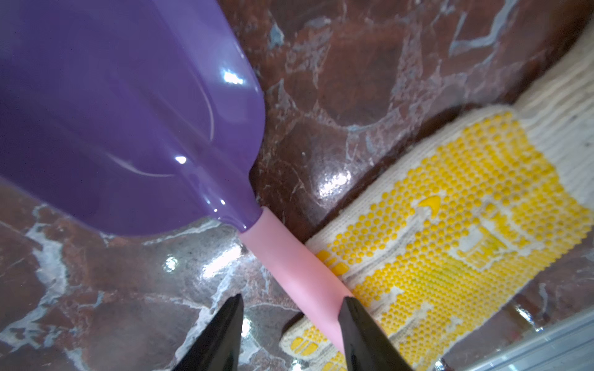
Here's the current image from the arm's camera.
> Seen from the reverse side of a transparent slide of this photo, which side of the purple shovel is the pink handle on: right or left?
left
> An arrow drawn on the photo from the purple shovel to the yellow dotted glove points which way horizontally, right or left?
right
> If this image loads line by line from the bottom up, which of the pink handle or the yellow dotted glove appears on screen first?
the pink handle
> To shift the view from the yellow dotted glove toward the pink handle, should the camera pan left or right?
left
